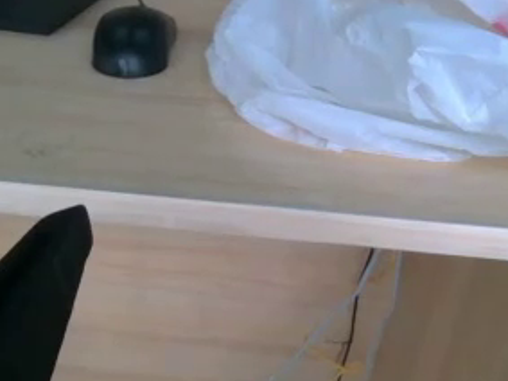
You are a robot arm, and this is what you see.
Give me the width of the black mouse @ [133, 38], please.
46mm.
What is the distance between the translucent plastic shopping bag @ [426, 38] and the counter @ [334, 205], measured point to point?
82mm.
